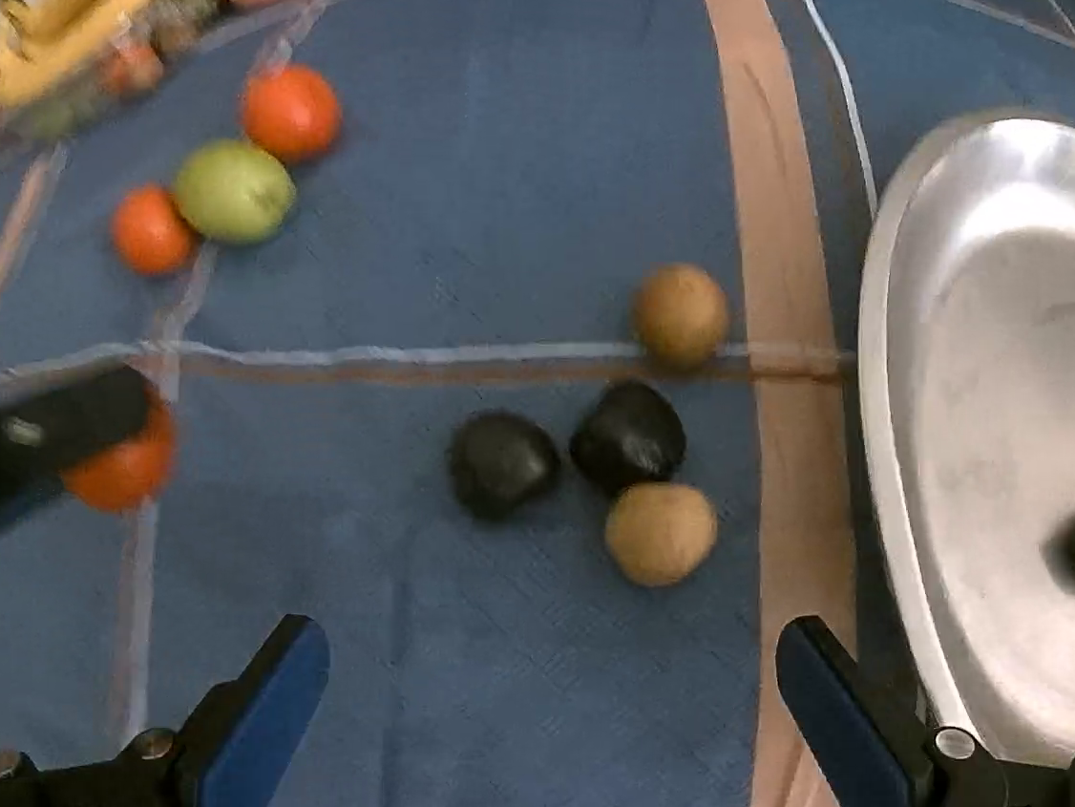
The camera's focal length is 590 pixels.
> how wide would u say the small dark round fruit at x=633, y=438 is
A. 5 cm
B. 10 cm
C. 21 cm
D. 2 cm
D
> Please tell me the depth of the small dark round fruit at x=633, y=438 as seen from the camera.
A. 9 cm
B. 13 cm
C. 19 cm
B
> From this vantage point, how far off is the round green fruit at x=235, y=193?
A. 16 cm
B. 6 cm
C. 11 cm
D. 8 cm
A
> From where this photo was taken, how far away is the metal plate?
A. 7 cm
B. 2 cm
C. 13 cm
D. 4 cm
C
